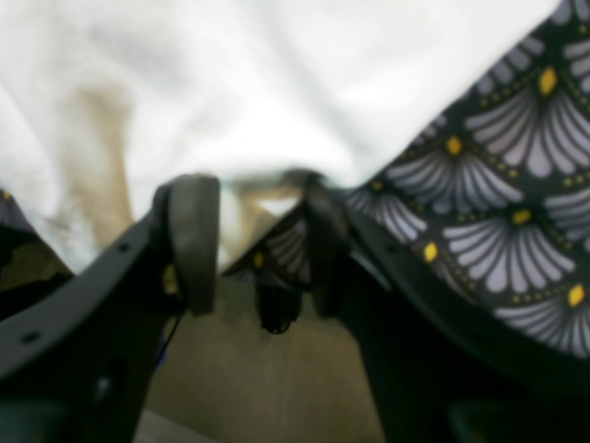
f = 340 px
Tell me: the spot at (463, 291) or the spot at (200, 380), which is nearer the camera? the spot at (463, 291)
does the spot at (141, 148) sit further than 70 mm away from the lens
Reply YES or NO. YES
Tell me the distance from the viewpoint to the spot at (21, 223). Give it in mm. Roughly is fine. 159 mm
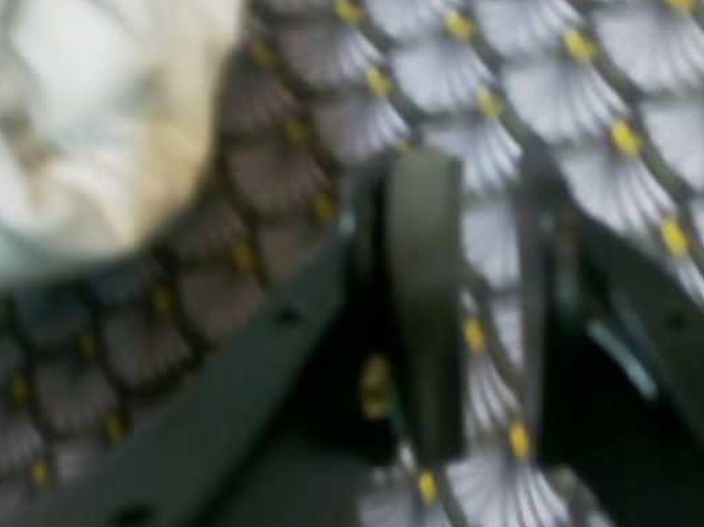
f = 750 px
Tell me: the spot at (678, 328) or the spot at (552, 507), which is nearer the camera? the spot at (678, 328)
does the spot at (393, 286) sit further than 53 mm away from the lens
Reply YES or NO. YES
Tell me the distance from the viewpoint to the spot at (226, 294). Give it in mm. Roughly is fine. 222 mm
